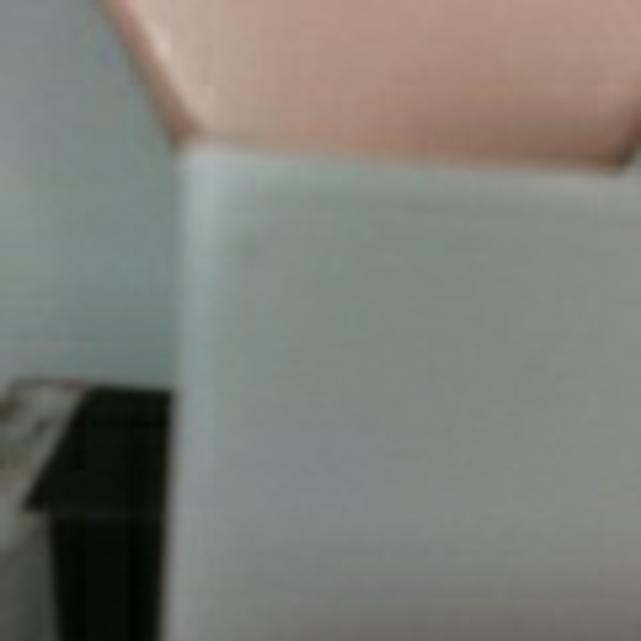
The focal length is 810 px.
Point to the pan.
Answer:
[387,72]

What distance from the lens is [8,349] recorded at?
147 millimetres

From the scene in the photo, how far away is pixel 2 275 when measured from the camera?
14.4cm
